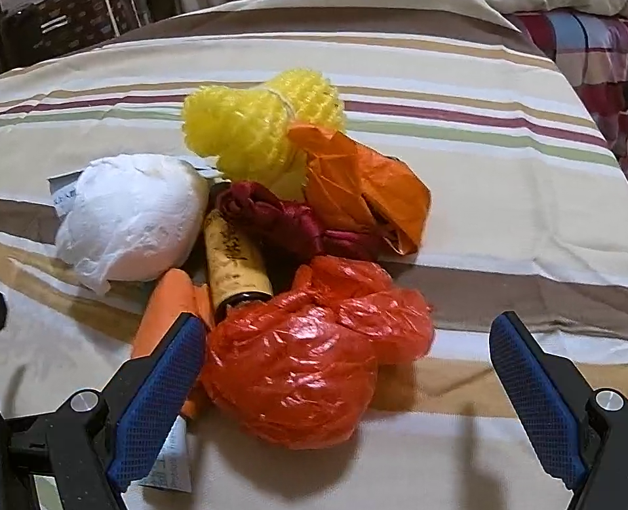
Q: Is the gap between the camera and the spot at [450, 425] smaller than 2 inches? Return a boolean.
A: false
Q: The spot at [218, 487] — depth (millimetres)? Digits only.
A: 121
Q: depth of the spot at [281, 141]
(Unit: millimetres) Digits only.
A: 155
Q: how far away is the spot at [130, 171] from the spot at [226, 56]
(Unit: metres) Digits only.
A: 0.215
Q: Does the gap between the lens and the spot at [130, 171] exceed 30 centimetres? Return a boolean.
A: false
